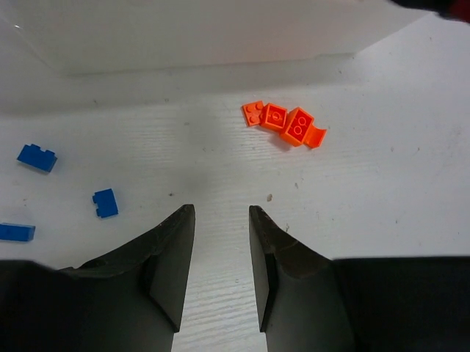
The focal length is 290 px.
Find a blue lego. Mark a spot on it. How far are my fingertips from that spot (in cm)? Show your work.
Where the fingertips would meet: pixel (225, 211), depth ≈ 14.9 cm
Blue lego: pixel (31, 155), depth ≈ 15.7 cm
Ahead = object depth − fingertip depth = 15.7 − 14.9 = 0.8 cm
Right of the fingertips ≈ -10.7 cm
Down from the fingertips ≈ -3.0 cm
Straight-line distance = √(ahead² + right² + down²) = √(0.8² + (-10.7)² + (-3.0)²) = 11.1 cm
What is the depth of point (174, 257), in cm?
10.0
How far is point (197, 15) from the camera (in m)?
0.13
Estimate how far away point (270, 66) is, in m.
0.22
